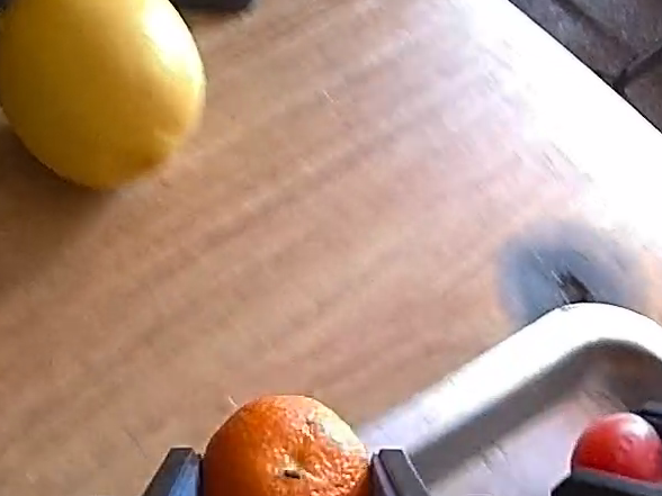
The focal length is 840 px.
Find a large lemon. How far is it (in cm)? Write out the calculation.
Pixel: (99, 65)
Opposite edges: (23, 143), (167, 0)
Size in pixels = √((167 - 23)² + (143 - 0)²) = 203 px
Physical size ≈ 5.2 cm
Distance = focal length × physical size / size in pixels = 840 × 5.2 / 203 = 21.5 cm
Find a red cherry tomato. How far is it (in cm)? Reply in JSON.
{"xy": [625, 445], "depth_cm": 17.9}
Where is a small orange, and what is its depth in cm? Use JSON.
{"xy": [287, 476], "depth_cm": 13.8}
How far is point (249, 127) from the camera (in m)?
0.256
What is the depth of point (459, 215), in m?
0.257
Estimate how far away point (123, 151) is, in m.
0.208
